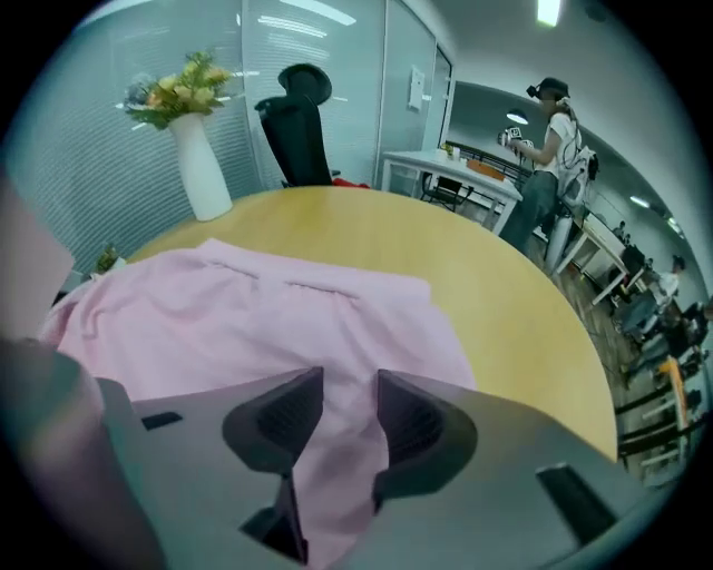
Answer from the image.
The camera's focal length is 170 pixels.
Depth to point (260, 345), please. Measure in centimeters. I'd estimate 12.3 cm.
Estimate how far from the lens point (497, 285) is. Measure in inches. Point (497, 285) sits about 7.7 in away.
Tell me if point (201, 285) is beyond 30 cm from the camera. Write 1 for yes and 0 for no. 0
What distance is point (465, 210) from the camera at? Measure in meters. It's roughly 2.282 m from the lens.
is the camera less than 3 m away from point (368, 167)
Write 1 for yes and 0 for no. 1
